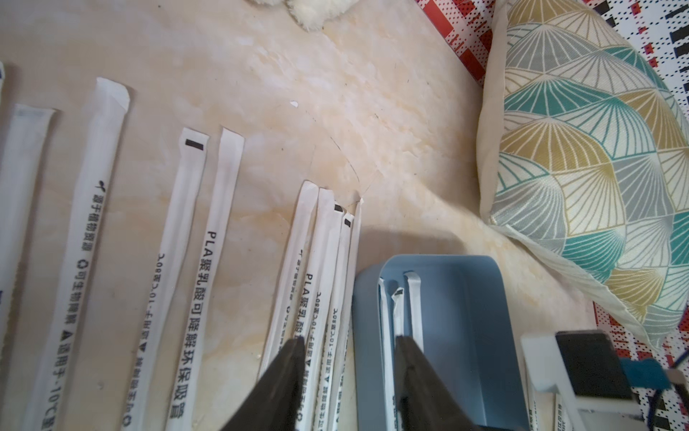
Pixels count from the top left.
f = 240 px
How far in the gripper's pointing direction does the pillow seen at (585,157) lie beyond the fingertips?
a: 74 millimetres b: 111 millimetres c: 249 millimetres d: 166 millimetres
d

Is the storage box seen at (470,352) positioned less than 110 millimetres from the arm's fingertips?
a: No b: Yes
a

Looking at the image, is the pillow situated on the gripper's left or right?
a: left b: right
b

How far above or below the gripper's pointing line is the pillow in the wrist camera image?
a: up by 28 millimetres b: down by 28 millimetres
a

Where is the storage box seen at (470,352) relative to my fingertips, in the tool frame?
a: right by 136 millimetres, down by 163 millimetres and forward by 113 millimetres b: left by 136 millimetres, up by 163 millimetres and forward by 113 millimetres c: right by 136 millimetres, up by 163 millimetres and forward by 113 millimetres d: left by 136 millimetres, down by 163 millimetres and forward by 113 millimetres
a

